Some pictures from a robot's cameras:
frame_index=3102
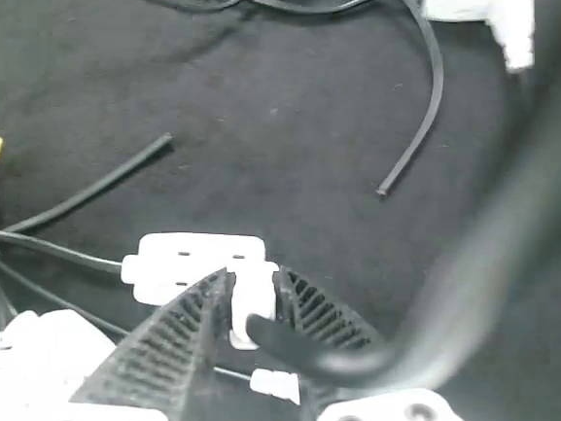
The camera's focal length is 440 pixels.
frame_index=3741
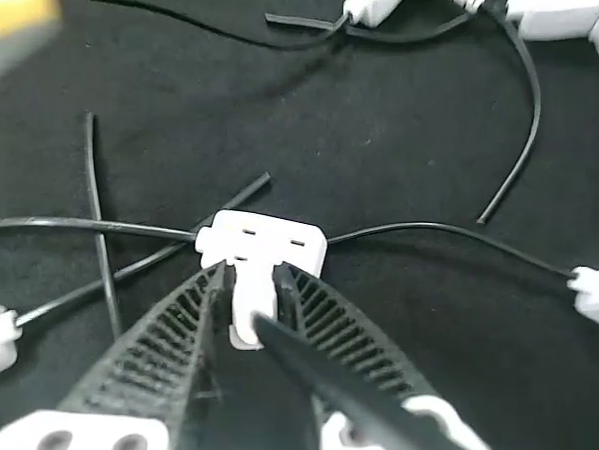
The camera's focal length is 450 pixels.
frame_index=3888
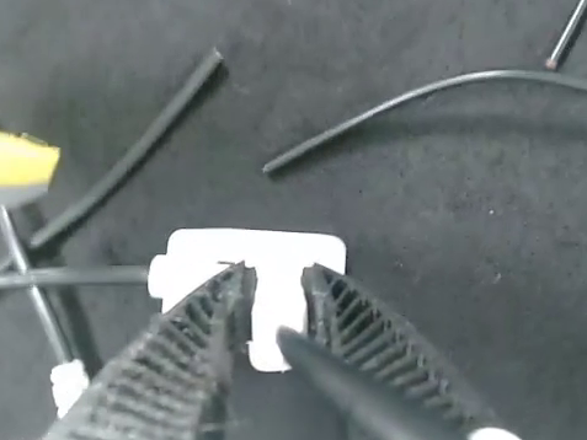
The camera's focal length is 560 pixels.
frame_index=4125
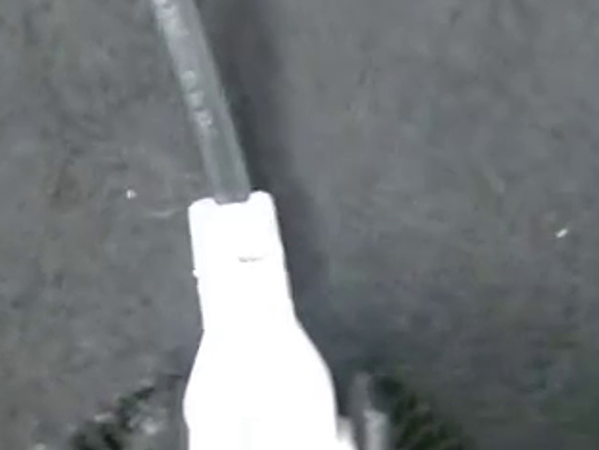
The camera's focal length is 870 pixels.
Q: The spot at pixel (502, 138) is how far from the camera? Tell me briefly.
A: About 10.6 cm.
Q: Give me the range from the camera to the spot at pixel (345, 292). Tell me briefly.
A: 11.2 cm, roughly.
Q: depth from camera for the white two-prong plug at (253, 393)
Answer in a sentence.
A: It's roughly 10.7 cm from the lens.
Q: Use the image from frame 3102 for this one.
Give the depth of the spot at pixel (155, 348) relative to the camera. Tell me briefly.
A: Depth: 9.1 cm.
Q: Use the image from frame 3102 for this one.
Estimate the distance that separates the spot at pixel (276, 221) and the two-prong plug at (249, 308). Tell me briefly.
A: Somewhere around 8.0 cm.
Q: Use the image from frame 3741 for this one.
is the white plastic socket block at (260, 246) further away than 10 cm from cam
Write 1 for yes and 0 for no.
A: 1
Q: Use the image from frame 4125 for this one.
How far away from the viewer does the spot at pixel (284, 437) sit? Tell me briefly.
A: Roughly 10.8 cm.
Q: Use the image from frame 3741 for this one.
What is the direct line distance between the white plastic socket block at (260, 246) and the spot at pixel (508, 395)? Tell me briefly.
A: Close to 11.6 cm.
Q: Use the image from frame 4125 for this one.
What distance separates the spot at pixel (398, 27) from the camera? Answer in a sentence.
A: The depth is 10.3 cm.
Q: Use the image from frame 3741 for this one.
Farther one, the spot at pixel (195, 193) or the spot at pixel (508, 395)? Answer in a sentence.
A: I'd go with the spot at pixel (195, 193).
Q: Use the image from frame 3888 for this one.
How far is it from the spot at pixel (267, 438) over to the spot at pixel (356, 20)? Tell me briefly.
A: Just about 12.8 cm.
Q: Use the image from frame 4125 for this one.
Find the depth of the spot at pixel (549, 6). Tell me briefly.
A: About 10.2 cm from the camera.
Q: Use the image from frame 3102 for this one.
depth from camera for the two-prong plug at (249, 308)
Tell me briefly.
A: Looks like 12.0 cm.
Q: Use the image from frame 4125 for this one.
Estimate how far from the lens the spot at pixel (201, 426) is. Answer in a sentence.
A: That's 10.7 cm.
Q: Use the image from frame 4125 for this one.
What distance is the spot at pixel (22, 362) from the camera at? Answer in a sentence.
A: That's 11.6 cm.
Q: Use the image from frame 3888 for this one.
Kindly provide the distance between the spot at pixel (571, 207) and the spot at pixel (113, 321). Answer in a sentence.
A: It comes to 13.9 cm.
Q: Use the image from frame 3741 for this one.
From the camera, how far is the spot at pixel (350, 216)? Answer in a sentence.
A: Its depth is about 21.2 cm.
